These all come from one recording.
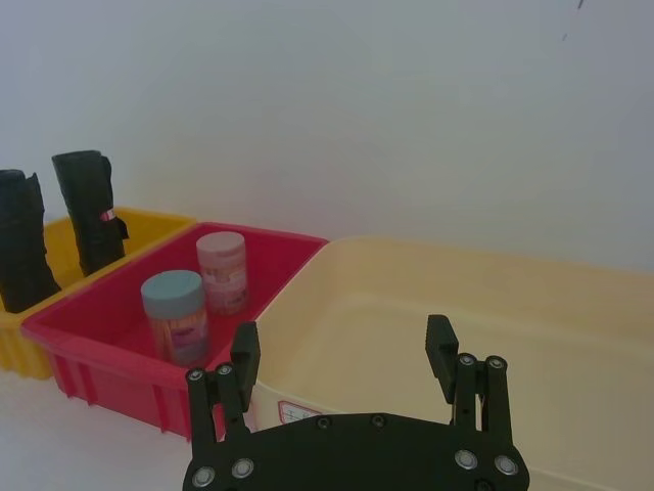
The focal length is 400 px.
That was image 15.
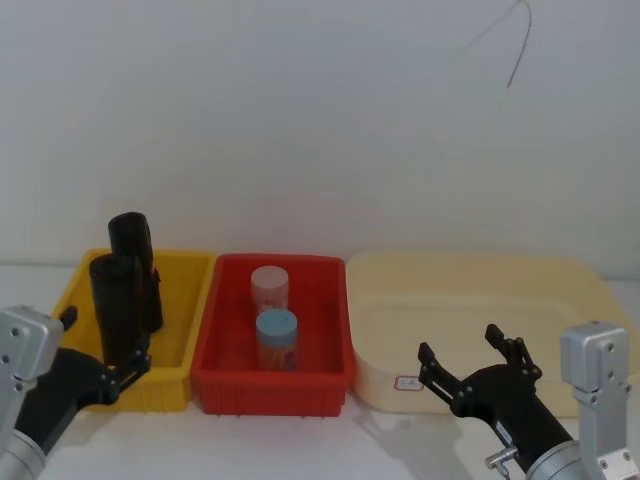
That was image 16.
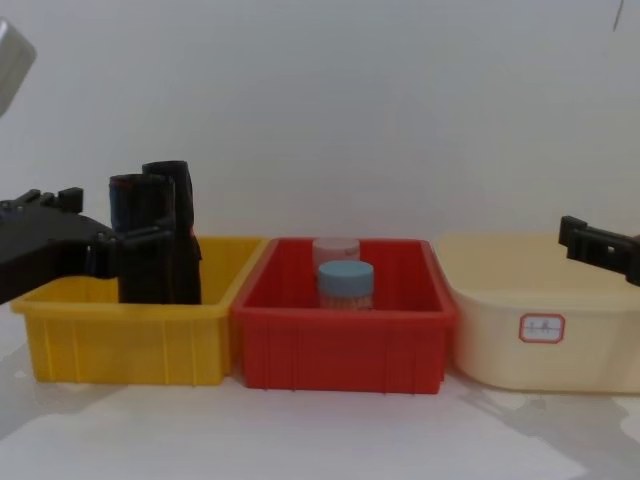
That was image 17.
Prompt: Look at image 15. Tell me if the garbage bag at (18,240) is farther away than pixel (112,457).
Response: yes

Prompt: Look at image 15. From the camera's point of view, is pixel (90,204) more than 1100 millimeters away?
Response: no

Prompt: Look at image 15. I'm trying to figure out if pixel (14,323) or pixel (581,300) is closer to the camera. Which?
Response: Of pixel (581,300) and pixel (14,323), the one nearer the lens is pixel (14,323).

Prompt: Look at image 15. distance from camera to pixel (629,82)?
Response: The depth of pixel (629,82) is 366 millimeters.

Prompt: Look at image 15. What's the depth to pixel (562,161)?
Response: The distance from the camera to pixel (562,161) comes out to 407 millimeters.

